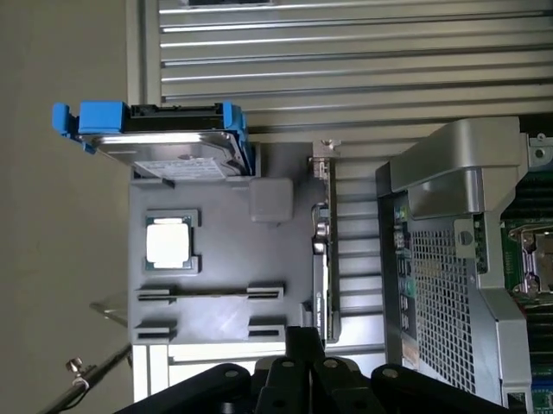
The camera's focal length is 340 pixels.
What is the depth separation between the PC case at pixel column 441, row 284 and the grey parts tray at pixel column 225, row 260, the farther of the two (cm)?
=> 9.7 cm
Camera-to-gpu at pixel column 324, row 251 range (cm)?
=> 27.4 cm
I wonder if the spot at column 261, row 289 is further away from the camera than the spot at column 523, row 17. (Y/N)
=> N
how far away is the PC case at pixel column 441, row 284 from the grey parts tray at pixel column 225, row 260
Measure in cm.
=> 20.1 cm
